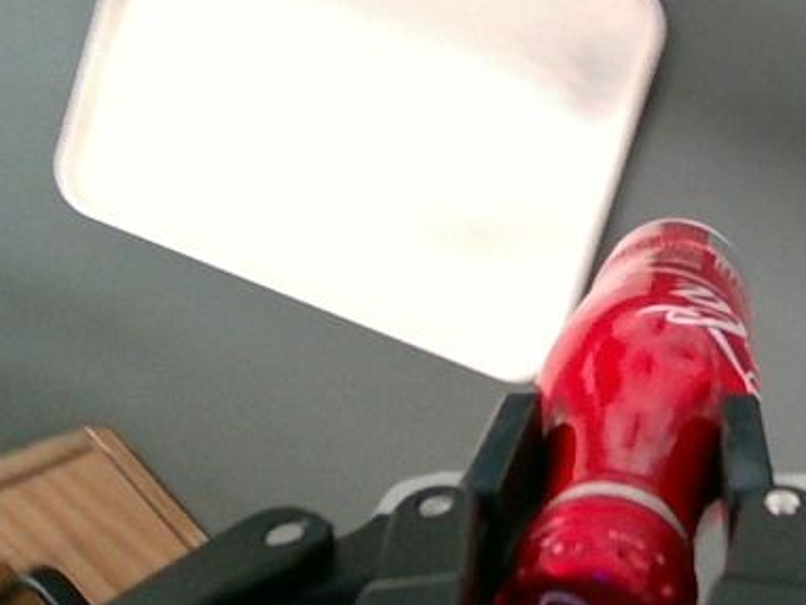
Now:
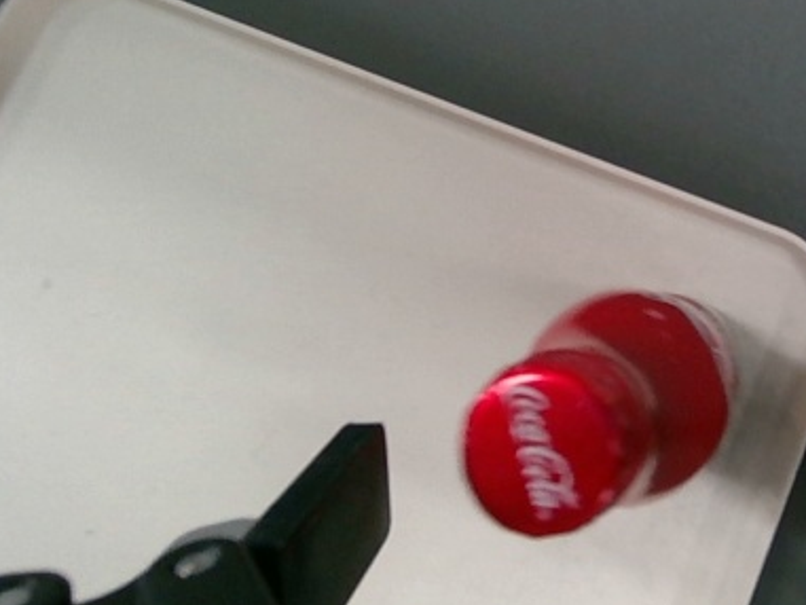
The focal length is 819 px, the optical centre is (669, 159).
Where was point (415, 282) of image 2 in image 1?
[413, 22]
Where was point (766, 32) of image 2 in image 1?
out of view
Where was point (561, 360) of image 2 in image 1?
moved
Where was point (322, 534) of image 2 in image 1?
on the gripper
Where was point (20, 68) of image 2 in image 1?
out of view
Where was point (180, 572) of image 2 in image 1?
on the gripper
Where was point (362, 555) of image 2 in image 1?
on the gripper
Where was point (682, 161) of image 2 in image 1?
out of view
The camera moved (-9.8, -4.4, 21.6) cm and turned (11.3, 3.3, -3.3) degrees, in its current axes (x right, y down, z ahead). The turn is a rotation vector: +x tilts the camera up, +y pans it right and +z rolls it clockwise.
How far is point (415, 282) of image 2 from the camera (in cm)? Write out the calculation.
Match in image 1: (413, 22)
Lens distortion: small
With the camera's turn undone = (413, 22) rotated by (-11.3, -3.3, 3.3) degrees = (368, 168)
Parallax in y = 168 − 282 = -114 px
Pixels from centre = 168 − 159 = 9 px
Depth = (focal length × move down − pixels from centre × move ahead) / parallax = (819 × (-4.4) − 9 × 21.6) / (-114) = (-3603.6 − 194.4) / (-114) = -3798 / (-114) = 33.3 cm
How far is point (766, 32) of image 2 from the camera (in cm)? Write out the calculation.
Match in image 1: out of view, so can't triangulate
Estimated depth ≈ 33.0 cm
